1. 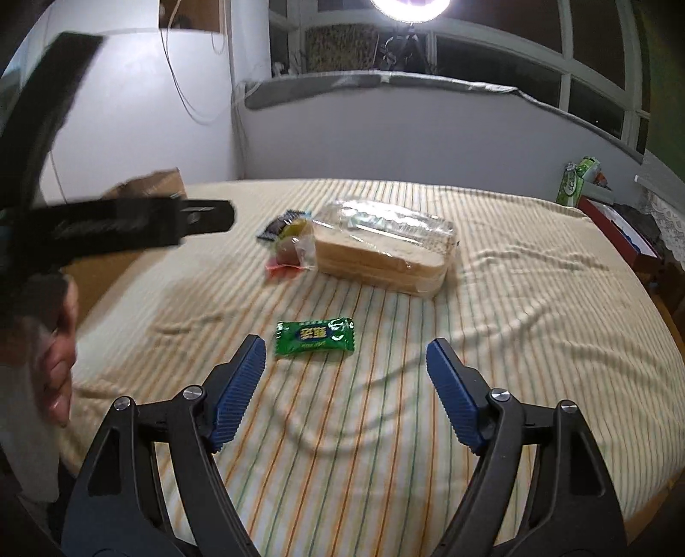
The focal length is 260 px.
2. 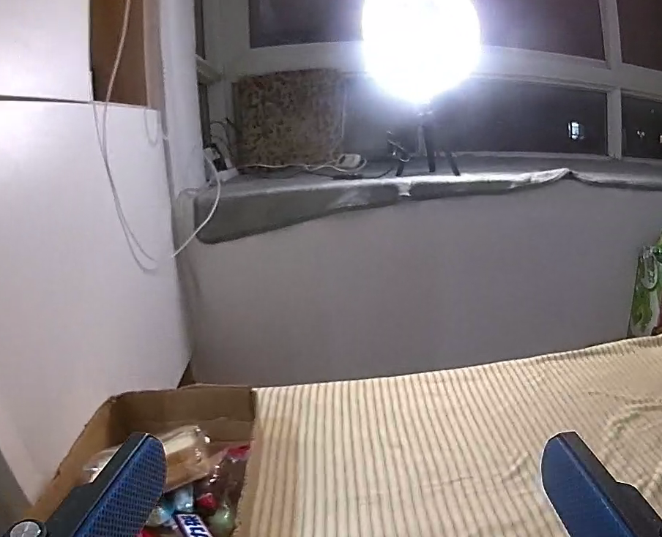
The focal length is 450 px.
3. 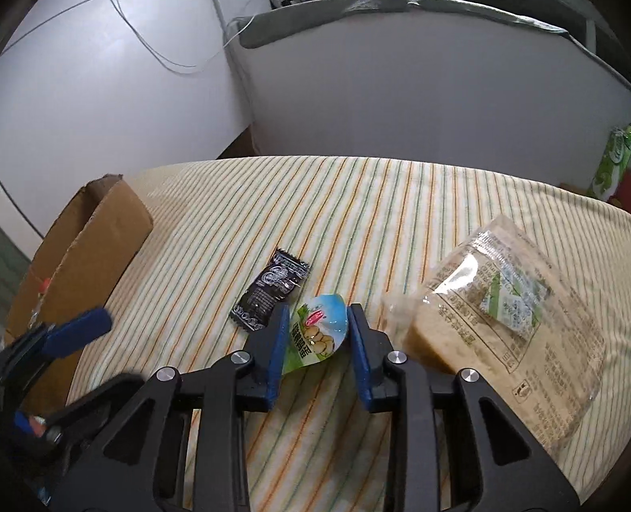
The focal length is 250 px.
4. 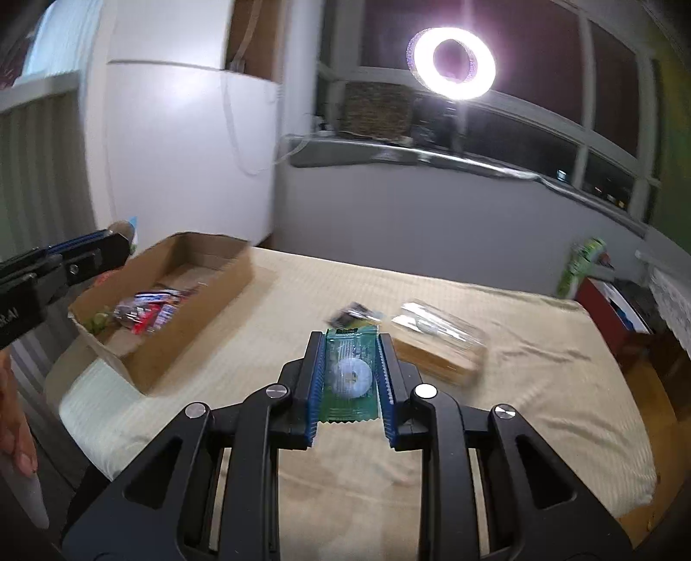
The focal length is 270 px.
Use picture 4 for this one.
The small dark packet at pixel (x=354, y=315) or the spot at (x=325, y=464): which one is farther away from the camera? The small dark packet at pixel (x=354, y=315), by depth.
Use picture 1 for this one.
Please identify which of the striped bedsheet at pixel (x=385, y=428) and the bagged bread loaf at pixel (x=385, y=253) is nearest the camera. The striped bedsheet is closer.
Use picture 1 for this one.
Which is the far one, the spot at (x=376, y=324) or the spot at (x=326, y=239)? Probably the spot at (x=326, y=239).
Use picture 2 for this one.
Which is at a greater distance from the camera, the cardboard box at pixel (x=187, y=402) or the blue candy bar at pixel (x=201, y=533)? The cardboard box, I'd say.
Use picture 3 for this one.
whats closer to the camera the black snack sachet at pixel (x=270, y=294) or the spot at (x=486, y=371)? The spot at (x=486, y=371) is nearer.
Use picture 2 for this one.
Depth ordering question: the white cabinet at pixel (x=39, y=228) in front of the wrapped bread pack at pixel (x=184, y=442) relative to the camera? No
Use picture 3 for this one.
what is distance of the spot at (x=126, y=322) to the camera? Around 14.7 centimetres.
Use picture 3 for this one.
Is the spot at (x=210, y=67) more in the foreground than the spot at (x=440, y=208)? No
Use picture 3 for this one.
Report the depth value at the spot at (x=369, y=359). Around 7.8 centimetres.
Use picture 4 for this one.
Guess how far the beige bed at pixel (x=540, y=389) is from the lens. 23.1 centimetres.
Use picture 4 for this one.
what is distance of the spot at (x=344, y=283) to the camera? Looks like 40.8 centimetres.
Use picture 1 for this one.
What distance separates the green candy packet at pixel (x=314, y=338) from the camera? I'd say 15.2 centimetres.
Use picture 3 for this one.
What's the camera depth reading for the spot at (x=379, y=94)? The camera is 48.6 centimetres from the spot at (x=379, y=94).
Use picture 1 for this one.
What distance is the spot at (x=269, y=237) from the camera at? 24.9 centimetres, roughly.
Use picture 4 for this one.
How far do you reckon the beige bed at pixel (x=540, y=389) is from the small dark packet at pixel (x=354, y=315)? ~25.4 centimetres
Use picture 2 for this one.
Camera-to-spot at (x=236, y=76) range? Approximately 147.1 centimetres.
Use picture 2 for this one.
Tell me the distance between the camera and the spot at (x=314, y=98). Looks like 147.3 centimetres.
